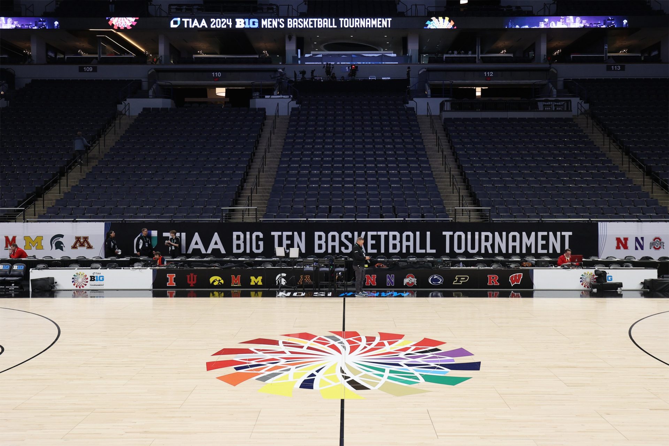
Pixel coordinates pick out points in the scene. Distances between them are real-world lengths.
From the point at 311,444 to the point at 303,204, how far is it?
14.3m

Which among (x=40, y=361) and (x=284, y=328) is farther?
(x=284, y=328)

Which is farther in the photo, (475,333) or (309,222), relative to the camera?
(309,222)

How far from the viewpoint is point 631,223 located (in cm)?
1697

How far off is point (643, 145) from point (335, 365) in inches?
834

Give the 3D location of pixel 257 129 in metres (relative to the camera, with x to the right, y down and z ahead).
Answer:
(-3.57, -4.34, 25.12)

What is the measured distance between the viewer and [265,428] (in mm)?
5629

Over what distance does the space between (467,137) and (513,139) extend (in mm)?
1988

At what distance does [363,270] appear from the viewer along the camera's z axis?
14.7m

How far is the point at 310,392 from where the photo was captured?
6.72m

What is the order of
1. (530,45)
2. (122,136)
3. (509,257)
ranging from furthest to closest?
(530,45) → (122,136) → (509,257)

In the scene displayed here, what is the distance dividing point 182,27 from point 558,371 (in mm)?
27762

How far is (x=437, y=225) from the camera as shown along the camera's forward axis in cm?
1709

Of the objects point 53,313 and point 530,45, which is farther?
point 530,45

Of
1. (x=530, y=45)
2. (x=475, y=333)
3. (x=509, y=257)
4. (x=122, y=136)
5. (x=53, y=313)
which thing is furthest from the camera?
(x=530, y=45)

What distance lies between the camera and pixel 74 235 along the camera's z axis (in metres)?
17.3

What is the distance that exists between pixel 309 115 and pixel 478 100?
8565 mm

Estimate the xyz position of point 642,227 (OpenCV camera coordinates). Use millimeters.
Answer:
(9638, 125, 16984)

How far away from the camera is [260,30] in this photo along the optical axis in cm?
3005

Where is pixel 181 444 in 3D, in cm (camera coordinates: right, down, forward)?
(-147, 212, 521)

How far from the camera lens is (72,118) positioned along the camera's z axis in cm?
2594

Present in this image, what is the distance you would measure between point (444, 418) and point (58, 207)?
1720 cm

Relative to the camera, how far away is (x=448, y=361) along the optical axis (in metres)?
8.12
